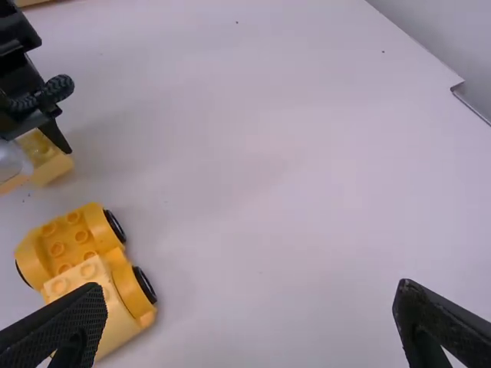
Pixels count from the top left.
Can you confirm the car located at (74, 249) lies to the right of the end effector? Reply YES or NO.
NO.

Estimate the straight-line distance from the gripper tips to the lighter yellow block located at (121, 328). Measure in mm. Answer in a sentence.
The lighter yellow block located at (121, 328) is located 112mm from the end effector's fingertips.

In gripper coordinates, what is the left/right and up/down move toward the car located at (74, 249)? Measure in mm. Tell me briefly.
The gripper should go 113mm to the left and 48mm down.

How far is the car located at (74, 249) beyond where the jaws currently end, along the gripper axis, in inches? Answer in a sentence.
The forward offset of the car located at (74, 249) from the gripper's fingertips along the tool axis is 3.4in.

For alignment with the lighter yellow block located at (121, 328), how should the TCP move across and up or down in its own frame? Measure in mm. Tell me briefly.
Move the gripper 72mm to the left and 73mm down.

